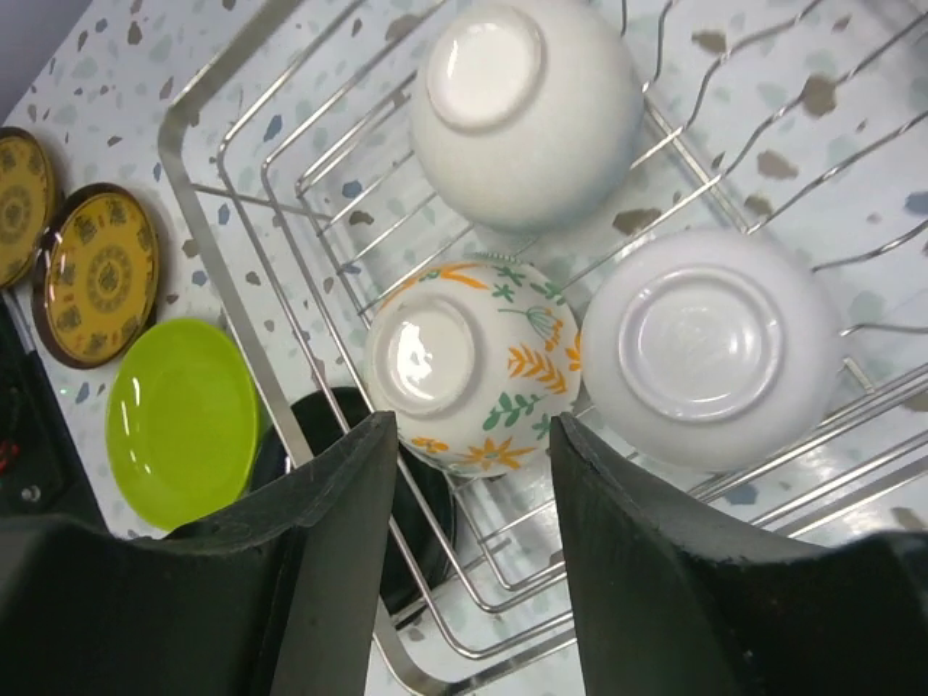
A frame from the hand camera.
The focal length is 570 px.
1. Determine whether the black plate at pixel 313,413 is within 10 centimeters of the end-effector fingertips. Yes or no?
No
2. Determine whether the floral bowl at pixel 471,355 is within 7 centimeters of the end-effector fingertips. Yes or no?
No
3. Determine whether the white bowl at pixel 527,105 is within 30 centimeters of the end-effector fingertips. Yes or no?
Yes
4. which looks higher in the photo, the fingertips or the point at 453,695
The fingertips
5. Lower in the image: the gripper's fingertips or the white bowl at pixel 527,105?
The gripper's fingertips
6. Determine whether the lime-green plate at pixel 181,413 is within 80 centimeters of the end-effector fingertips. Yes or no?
Yes
